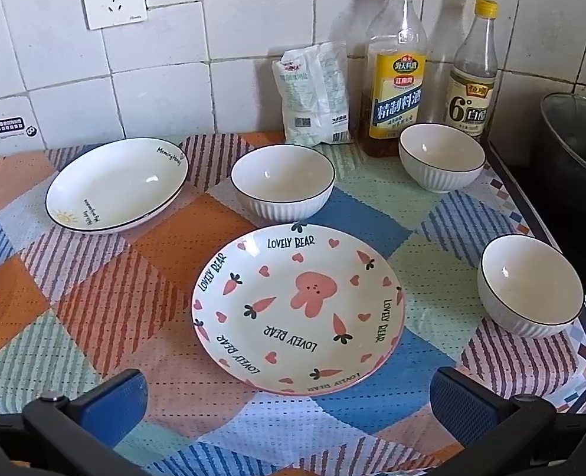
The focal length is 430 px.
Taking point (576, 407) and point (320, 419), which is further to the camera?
point (576, 407)

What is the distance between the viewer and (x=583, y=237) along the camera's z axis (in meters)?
0.545

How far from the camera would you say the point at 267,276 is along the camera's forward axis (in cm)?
46.2

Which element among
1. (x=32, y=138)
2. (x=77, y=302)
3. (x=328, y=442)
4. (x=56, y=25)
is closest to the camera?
(x=328, y=442)

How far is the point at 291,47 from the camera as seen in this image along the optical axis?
59.4 cm

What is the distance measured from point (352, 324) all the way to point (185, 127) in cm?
43.2

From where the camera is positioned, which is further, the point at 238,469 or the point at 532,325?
the point at 238,469

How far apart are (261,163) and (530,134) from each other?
50.2 centimetres

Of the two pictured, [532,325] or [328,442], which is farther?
[328,442]

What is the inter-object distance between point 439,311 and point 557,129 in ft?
1.130

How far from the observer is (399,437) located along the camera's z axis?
409mm

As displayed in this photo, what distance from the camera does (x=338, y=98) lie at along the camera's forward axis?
61.2cm

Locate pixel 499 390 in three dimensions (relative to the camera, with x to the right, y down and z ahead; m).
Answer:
(0.202, 0.145, 0.376)

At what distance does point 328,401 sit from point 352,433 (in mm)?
55

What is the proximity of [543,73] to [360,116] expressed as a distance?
332 mm

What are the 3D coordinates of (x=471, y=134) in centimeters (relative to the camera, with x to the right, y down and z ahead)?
(26.6, -15.9, 61.0)

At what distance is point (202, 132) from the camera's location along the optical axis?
2.240 ft

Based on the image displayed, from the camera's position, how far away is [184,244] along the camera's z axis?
509 millimetres

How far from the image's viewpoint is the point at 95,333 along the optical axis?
41.6cm

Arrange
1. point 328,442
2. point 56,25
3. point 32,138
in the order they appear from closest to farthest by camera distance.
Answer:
point 328,442
point 56,25
point 32,138

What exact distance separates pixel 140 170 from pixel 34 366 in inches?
12.69

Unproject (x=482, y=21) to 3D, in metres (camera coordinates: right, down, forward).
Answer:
(0.260, -0.304, 0.515)

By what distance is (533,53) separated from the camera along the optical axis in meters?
0.592
